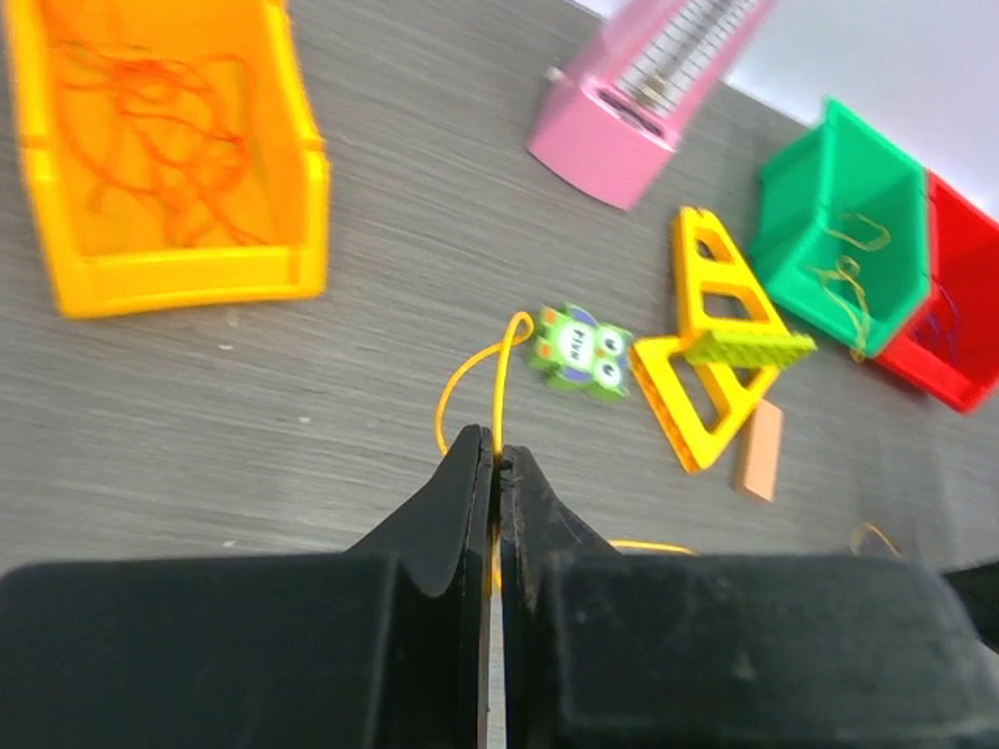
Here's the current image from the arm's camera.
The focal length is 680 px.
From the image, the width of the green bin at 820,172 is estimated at 17.6 centimeters.
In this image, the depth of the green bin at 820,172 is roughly 52.3 centimeters.
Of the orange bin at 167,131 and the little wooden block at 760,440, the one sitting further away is the little wooden block.
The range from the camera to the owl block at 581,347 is 43.6 centimeters.
